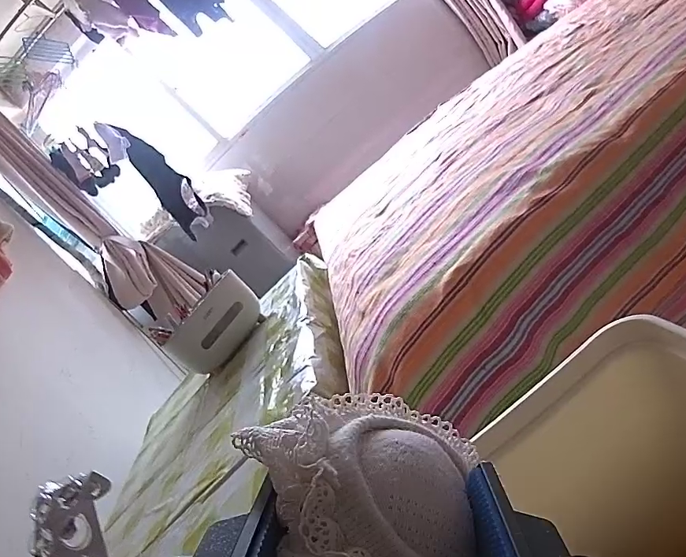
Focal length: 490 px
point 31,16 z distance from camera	189.8 cm.
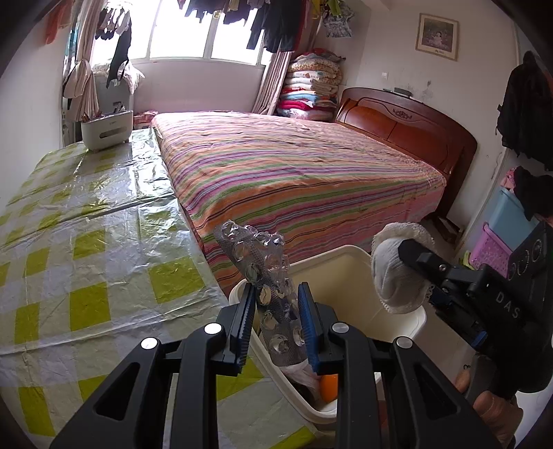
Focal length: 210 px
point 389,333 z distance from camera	26.5 cm.
